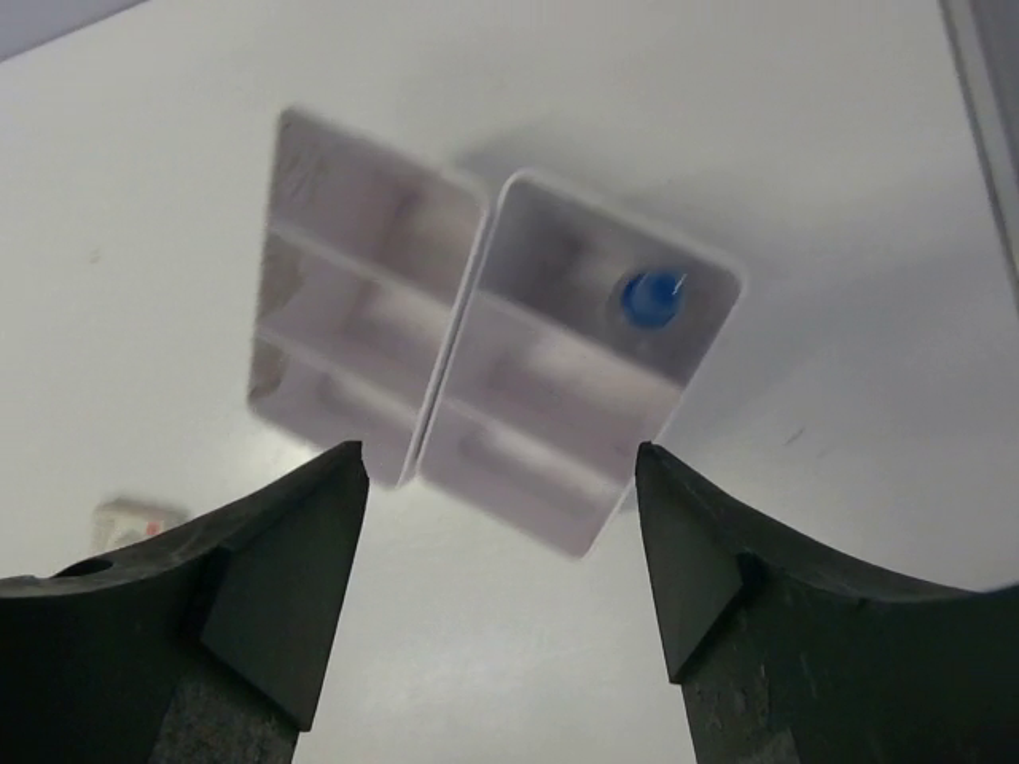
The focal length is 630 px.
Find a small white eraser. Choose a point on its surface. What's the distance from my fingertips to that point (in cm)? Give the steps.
Where the fingertips would meet: at (498, 457), depth ≈ 14.9 cm
Small white eraser: at (136, 522), depth ≈ 40.1 cm
Forward = object depth − fingertip depth = 40.1 − 14.9 = 25.2 cm
Right of the fingertips ≈ -24.5 cm
Down from the fingertips ≈ 7.5 cm
Total distance = √(forward² + right² + down²) = √(25.2² + (-24.5)² + 7.5²) = 35.9 cm
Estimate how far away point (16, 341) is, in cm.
41.5
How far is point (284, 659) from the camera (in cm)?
9.9
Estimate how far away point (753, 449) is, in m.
0.34
